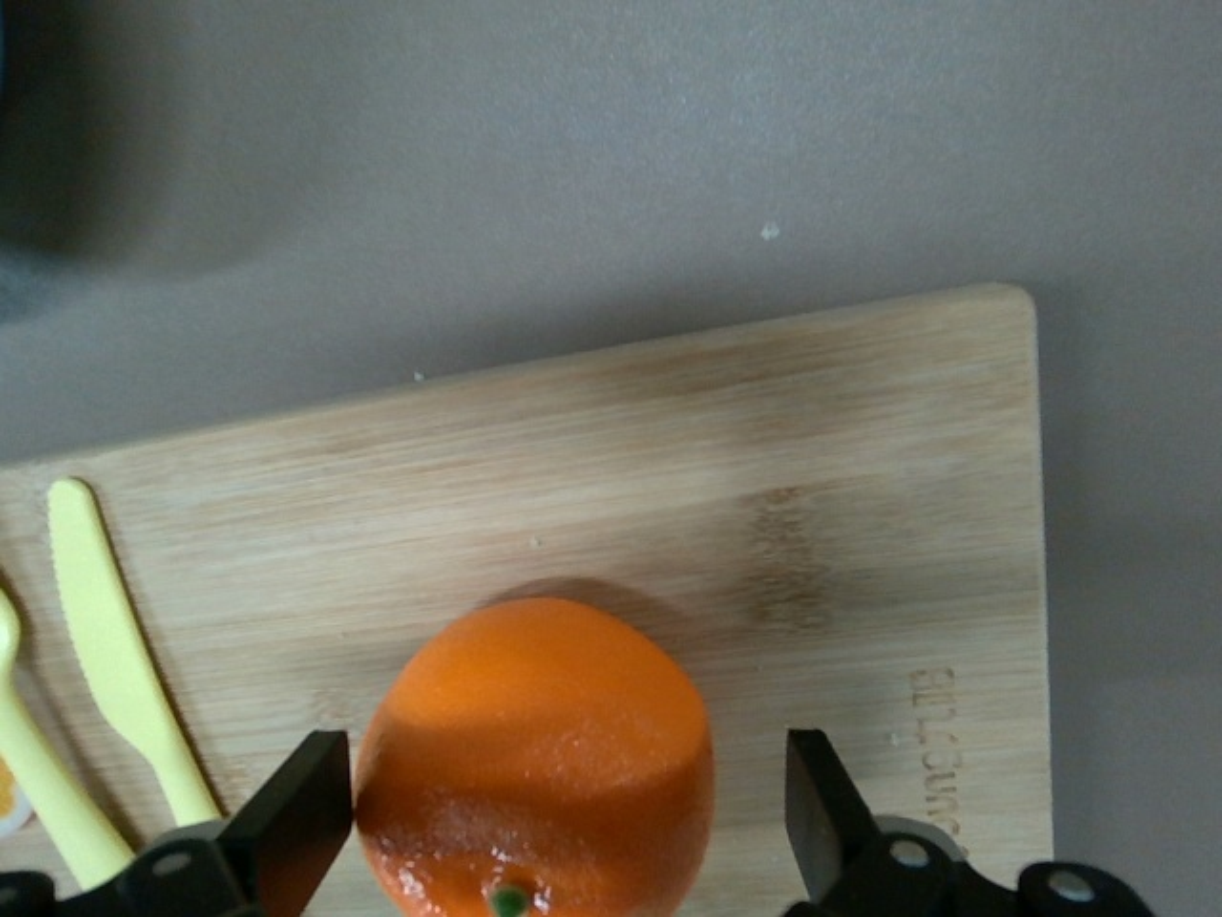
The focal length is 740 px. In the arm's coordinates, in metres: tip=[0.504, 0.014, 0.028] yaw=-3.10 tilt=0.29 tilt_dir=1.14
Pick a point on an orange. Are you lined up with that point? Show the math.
Orange: at (539, 755)
Going straight down, the gripper lands at: (570, 746)
Gap right in the image ≈ 0.000 m
Gap up in the image ≈ 0.020 m
Image right, in the arm's axes = (cos(yaw), sin(yaw)) = (cos(-3.10), sin(-3.10)) = (-0.999, -0.042)
Image up, in the arm's axes = (-sin(yaw), cos(yaw)) = (0.042, -0.999)
Move = gap right × image right + gap up × image up = 0.000 × (-0.999, -0.042) + 0.020 × (0.042, -0.999) = (0.001, -0.020) m
Goal = tip + move = (0.504, 0.014) + (0.001, -0.020) = (0.505, -0.006) m
Distance to move = √(0.001² + (-0.020)²) = 0.02002 m
Lined up (within 0.02 m)? 0.02002 ≥ 0.02, so no
